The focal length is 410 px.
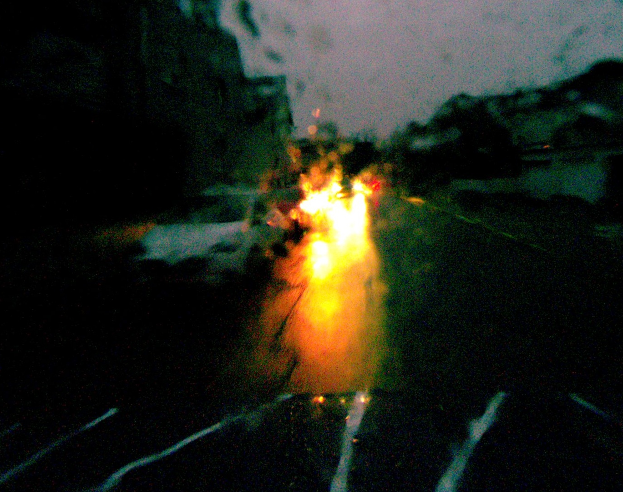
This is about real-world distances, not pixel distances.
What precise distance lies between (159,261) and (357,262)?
4.12m

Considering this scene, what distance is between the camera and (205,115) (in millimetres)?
15944

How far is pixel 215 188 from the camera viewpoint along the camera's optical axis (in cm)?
1726

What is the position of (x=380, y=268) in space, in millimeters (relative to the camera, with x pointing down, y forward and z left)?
(430, 8157, -1341)

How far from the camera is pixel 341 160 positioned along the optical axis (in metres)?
74.4

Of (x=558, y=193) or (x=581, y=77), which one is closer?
(x=558, y=193)

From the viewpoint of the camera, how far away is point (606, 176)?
50.9ft

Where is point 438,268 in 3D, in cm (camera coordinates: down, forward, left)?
(44, 785, -241)

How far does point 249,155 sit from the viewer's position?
2586 cm

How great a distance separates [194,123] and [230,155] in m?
4.12

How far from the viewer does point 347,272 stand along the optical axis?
7.50 m

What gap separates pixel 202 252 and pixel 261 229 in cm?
125

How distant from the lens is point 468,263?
802cm

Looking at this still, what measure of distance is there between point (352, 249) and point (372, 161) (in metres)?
51.4

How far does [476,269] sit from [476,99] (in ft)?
143

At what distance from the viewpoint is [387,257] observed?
918 centimetres

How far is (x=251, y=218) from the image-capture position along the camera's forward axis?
7.06 metres

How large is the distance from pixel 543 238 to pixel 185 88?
12340 mm

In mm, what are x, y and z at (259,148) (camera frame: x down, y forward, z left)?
(-6051, 25700, 3249)

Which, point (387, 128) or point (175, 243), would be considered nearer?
point (175, 243)

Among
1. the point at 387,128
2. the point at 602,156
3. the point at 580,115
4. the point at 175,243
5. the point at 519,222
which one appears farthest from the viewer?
the point at 387,128

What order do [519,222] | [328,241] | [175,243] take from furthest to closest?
[519,222] → [328,241] → [175,243]

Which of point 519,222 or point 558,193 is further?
point 558,193
